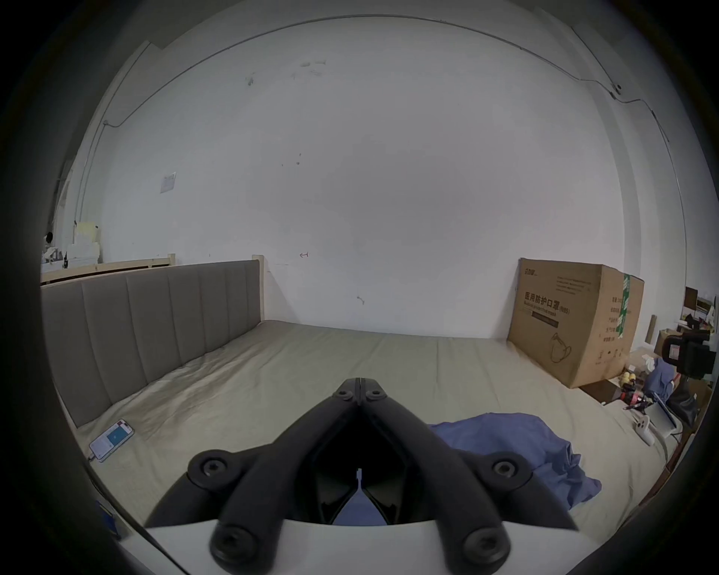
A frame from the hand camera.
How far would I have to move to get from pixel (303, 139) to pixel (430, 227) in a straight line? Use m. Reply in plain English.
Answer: Approximately 0.918 meters.
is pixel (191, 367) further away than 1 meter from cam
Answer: Nope.
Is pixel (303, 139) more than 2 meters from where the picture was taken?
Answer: Nope.
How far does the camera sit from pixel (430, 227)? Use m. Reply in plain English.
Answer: The depth is 1.062 meters.
